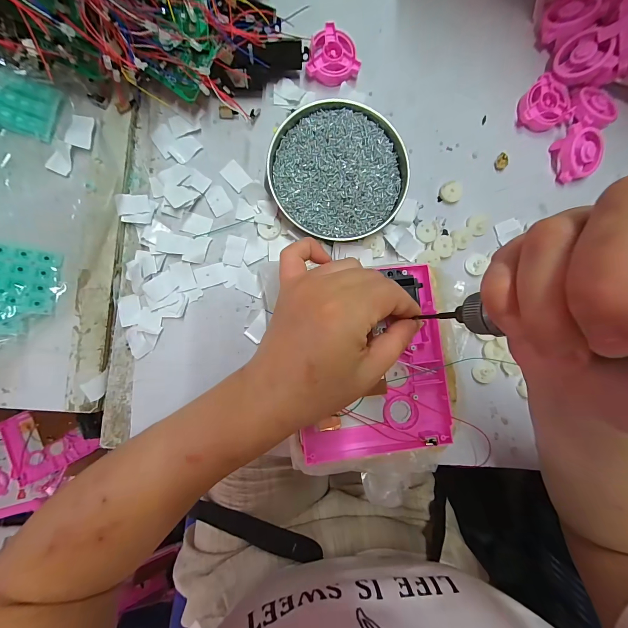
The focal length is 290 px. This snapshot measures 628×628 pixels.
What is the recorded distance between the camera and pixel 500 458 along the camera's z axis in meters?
0.313

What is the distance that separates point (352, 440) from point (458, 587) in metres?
0.123

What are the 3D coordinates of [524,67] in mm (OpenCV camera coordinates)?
(241, -282, 335)

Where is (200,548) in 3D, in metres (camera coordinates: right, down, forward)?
(-0.139, 0.288, 0.361)

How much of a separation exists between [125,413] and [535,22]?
1.994 feet

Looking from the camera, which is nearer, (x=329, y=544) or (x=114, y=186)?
(x=114, y=186)

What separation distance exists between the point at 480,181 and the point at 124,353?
1.355ft

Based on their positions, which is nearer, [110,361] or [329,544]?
[110,361]

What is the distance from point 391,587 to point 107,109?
0.480 meters

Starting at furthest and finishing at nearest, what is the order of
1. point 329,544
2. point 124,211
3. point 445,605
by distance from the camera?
point 329,544 → point 124,211 → point 445,605

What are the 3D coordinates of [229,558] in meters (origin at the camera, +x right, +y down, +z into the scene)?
(-0.097, 0.281, 0.337)

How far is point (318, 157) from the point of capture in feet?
0.965

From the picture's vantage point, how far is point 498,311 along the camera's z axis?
11.3 centimetres

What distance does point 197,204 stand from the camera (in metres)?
0.292

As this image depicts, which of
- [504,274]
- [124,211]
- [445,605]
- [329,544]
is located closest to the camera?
[504,274]

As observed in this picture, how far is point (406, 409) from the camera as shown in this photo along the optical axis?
0.273 metres

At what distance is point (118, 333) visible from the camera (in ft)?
0.934

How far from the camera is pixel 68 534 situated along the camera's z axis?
7.09 inches

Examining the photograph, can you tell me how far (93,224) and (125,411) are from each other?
18.1 cm

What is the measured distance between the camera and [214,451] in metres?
0.172

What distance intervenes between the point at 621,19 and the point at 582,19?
3.2cm

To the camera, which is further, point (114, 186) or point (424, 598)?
point (114, 186)

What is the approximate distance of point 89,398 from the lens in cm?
26.8
